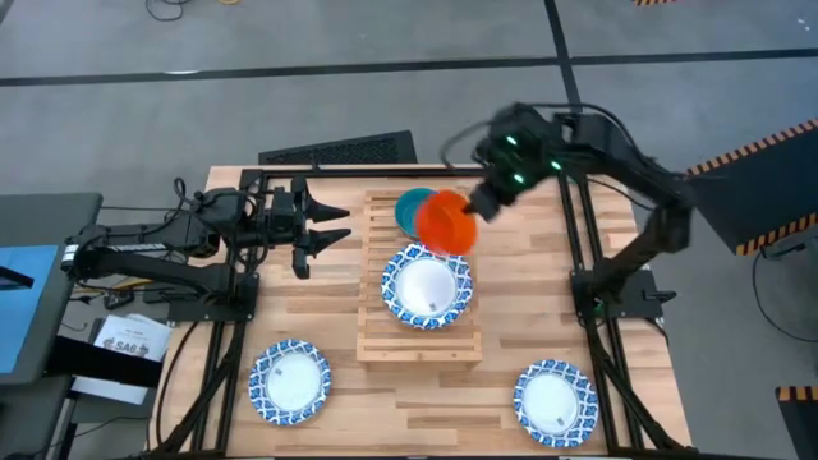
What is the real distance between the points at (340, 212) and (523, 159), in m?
0.322
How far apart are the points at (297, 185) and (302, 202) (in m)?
0.032
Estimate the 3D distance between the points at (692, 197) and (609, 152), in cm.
17.7
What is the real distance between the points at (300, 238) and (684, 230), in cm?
61.5
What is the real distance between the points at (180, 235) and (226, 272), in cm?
25.5
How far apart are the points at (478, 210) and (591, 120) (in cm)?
20.0
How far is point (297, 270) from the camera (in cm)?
65.1
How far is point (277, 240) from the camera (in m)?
0.692
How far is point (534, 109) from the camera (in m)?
0.564
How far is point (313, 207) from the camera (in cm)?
70.9
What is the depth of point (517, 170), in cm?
64.3
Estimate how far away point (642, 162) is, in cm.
58.6
